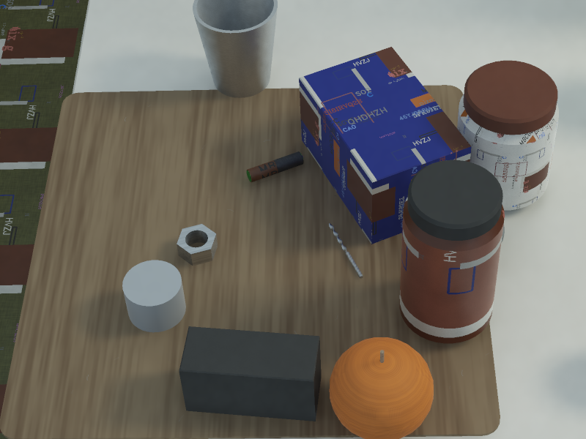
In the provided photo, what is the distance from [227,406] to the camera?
818 millimetres

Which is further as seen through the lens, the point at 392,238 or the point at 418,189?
the point at 392,238

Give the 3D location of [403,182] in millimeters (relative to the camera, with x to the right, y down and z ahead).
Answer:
(77, -26, 884)

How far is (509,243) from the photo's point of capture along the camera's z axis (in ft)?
3.01

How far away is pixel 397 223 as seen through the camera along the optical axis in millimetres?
914

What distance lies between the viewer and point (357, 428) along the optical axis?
0.78 metres

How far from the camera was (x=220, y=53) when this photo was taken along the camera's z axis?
3.241 ft

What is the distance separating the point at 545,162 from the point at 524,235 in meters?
0.06

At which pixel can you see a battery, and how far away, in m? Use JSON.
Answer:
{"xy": [275, 167], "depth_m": 0.963}

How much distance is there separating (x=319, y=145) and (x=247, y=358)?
0.22 m

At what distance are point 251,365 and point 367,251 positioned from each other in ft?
0.53

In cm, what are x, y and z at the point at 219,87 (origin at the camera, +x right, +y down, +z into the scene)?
(-6.0, -10.8, 103.0)

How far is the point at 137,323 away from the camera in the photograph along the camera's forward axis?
34.34 inches

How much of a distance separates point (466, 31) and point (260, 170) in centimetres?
24.4

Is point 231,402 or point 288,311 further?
point 288,311

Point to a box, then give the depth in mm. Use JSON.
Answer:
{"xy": [375, 135], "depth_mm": 898}

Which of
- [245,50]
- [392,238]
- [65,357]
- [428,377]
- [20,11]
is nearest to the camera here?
[428,377]

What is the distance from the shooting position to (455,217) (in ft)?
2.53

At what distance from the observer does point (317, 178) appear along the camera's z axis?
96.5 cm
